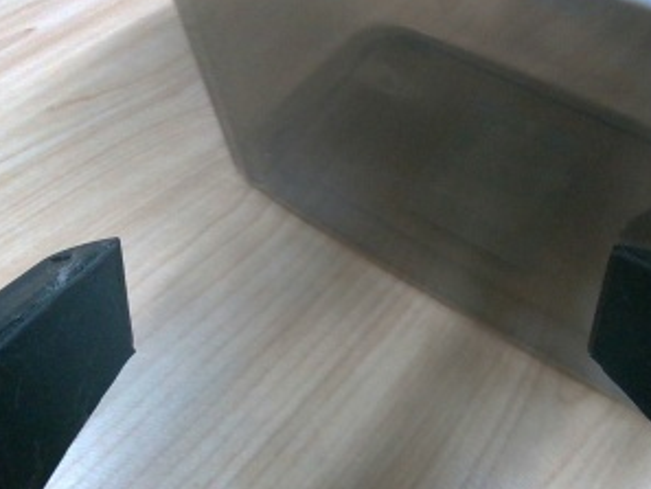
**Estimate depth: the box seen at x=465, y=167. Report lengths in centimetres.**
10.1cm

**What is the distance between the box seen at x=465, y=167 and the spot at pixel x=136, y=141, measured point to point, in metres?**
0.147m

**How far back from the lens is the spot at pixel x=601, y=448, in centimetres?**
14.1cm

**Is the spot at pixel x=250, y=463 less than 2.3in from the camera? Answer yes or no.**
no

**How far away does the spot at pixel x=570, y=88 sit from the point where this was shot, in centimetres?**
7.6cm

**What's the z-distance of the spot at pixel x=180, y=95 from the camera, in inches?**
8.3in

